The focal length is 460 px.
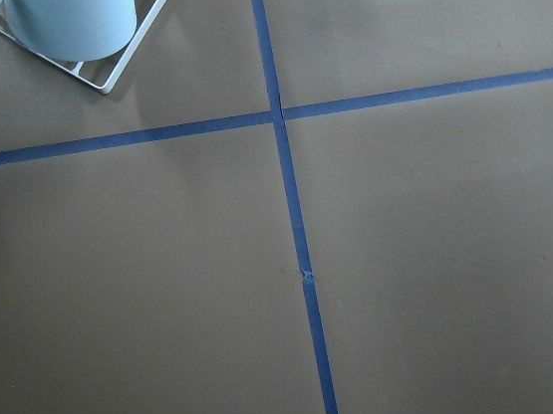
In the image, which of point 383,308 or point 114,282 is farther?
point 383,308

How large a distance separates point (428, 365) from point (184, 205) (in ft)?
0.780

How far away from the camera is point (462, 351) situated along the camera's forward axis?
38.6cm

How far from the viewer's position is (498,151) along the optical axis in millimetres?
399

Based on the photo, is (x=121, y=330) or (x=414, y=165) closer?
(x=121, y=330)

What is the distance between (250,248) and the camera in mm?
369

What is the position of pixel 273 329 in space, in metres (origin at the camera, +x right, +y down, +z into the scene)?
(-0.002, 0.098, 0.368)

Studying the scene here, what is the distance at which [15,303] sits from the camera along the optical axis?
345 millimetres

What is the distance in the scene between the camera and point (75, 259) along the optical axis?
0.352 meters

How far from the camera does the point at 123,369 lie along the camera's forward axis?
1.156 ft

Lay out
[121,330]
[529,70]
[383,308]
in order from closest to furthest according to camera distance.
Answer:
[121,330]
[383,308]
[529,70]

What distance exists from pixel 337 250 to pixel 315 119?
108 mm

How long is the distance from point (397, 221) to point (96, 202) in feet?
0.791

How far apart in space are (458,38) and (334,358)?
0.291m

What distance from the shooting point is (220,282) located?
0.365 m

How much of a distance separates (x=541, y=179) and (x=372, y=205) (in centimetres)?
15.3

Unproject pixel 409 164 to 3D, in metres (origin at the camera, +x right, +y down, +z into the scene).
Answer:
(0.111, -0.035, 0.389)

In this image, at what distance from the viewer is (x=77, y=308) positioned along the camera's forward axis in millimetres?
351

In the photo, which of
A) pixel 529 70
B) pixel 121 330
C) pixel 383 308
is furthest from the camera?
pixel 529 70

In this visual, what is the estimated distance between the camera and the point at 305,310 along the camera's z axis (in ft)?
1.220

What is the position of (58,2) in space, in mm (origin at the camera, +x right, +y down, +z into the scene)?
(-113, -106, 238)

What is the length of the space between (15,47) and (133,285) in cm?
20.5
